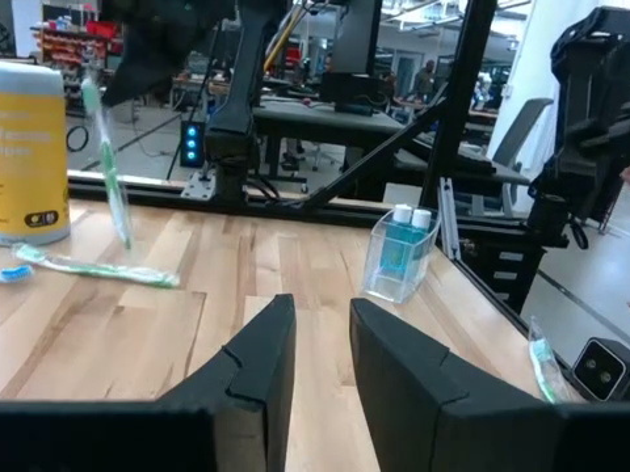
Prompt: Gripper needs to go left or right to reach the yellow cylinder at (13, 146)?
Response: Left.

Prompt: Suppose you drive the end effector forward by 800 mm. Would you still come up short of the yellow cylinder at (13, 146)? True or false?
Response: False.

